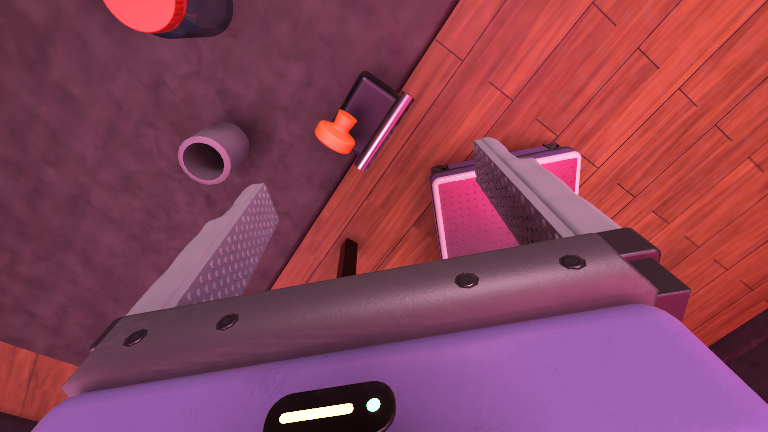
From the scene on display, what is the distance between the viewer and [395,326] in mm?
62

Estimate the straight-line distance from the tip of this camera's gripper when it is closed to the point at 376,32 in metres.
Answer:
0.328

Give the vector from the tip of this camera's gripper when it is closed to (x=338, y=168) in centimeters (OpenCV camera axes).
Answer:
(-6.2, -5.4, 33.4)

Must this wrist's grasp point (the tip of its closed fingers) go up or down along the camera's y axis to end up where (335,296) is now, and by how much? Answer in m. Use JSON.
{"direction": "down", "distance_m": 0.035}

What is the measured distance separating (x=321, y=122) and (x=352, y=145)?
0.043 metres

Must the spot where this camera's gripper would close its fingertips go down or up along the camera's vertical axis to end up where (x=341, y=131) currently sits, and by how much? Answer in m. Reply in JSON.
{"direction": "up", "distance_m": 0.078}

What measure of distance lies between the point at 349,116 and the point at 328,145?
43 mm

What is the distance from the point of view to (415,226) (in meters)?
1.502

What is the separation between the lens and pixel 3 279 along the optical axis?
0.598 meters

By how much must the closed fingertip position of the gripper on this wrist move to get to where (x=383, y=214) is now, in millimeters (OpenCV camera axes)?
(5, 12, 1284)

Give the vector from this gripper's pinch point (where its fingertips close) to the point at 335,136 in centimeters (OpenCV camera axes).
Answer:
(-4.7, -7.0, 19.8)

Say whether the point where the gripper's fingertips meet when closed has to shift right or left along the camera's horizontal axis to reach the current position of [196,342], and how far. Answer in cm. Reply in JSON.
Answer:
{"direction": "left", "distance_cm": 3.1}

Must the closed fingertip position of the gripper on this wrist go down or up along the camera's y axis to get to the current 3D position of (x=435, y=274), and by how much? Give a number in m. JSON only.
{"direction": "down", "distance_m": 0.030}

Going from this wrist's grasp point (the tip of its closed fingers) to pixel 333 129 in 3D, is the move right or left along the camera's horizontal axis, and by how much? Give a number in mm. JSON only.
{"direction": "left", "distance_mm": 50}

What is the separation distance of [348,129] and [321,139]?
34 millimetres

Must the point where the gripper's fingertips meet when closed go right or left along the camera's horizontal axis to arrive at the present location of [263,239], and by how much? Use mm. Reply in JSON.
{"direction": "left", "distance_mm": 52}

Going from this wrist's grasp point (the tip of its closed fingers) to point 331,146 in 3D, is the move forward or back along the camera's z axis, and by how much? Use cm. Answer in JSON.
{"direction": "forward", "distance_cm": 20.1}

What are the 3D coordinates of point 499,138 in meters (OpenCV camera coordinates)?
(0.445, -0.299, 1.324)

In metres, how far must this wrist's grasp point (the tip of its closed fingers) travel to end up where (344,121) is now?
0.223

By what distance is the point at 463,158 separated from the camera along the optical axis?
4.458ft
